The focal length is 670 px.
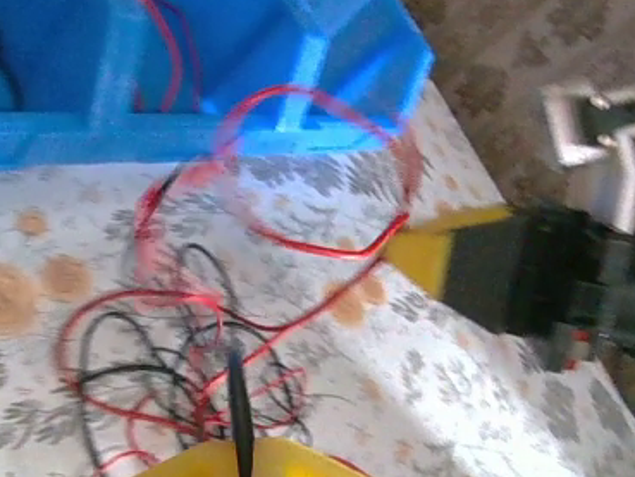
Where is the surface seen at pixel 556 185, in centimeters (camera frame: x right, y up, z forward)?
(27.8, 6.3, 82.4)

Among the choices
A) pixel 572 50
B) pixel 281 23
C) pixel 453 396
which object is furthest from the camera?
pixel 572 50

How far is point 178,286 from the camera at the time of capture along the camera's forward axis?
0.415 meters

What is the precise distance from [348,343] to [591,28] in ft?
1.650

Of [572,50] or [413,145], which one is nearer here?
[413,145]

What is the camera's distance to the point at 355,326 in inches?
20.16

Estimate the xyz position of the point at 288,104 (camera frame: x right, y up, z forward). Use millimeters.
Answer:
(-21, 93, 465)

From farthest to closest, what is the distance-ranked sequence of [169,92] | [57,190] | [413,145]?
[413,145] > [169,92] > [57,190]

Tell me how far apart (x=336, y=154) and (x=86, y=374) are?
0.334 meters

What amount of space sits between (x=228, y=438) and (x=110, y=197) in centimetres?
16.5

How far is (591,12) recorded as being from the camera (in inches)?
30.52

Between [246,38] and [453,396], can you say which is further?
[453,396]

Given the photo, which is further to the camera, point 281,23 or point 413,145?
point 413,145

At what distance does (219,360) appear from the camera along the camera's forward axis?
40.9 cm

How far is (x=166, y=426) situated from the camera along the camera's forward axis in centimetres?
36.2

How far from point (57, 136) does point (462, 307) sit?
22.4 centimetres

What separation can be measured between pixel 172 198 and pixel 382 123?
22.0cm

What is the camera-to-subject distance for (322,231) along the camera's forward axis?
54.2 centimetres

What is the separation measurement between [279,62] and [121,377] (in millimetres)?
237

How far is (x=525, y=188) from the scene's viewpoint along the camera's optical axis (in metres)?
0.847

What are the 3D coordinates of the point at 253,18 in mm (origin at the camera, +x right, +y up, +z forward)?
(-46, 157, 472)

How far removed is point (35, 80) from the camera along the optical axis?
0.383 metres

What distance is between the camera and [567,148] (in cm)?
32.4
